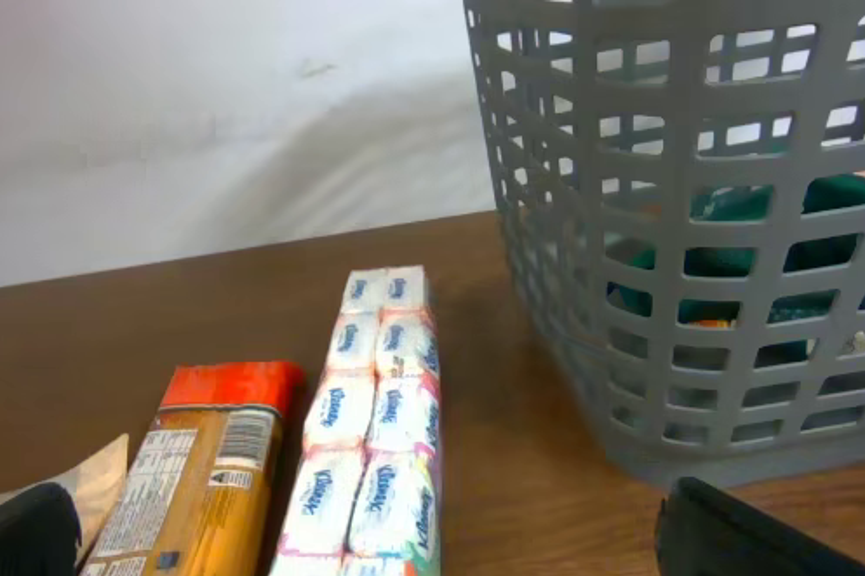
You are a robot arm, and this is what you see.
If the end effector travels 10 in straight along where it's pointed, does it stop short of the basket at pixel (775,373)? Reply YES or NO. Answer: NO
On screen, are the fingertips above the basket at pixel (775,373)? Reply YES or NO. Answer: NO
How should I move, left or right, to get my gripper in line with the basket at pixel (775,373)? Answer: Right
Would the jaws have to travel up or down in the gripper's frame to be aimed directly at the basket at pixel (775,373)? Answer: Down
